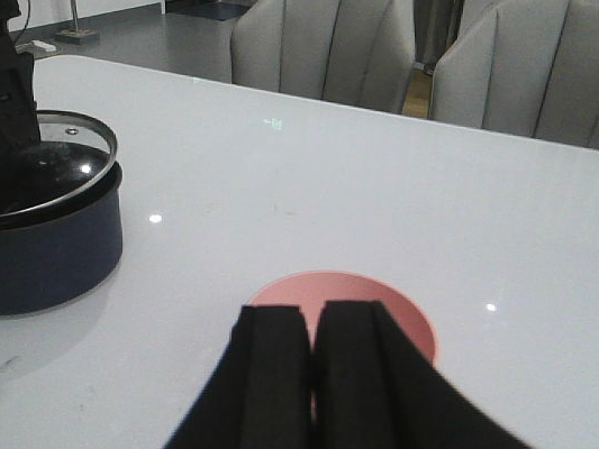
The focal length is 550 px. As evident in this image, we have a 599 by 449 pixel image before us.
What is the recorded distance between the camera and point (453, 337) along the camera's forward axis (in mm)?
465

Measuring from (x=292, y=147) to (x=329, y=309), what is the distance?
689 millimetres

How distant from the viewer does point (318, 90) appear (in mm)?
1464

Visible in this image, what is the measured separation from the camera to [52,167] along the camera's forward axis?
1.556ft

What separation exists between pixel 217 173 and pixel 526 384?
0.432 metres

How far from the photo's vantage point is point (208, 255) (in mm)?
544

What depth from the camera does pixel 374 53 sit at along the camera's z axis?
52.72 inches

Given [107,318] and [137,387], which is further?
[107,318]

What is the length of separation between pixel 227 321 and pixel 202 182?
0.845 ft

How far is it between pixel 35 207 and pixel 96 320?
10.4 centimetres

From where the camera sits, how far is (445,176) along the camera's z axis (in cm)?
73.0

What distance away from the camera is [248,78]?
56.07 inches

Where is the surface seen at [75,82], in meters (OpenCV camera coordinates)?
(-0.397, -0.253, 0.976)

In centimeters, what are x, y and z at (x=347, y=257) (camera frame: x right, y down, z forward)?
(4.8, 3.3, 55.5)

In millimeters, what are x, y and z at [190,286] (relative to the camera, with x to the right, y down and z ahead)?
(-98, 56, 501)

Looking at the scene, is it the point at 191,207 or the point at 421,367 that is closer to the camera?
the point at 421,367

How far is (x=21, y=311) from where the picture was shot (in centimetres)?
45.0

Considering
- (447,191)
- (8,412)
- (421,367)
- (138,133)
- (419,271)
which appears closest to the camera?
(421,367)

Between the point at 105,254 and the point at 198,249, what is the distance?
98 mm

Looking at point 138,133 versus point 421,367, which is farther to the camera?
point 138,133

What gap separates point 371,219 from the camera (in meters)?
0.624

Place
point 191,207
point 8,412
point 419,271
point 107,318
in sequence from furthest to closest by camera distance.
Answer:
point 191,207 > point 419,271 > point 107,318 > point 8,412

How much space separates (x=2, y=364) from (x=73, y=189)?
0.457ft
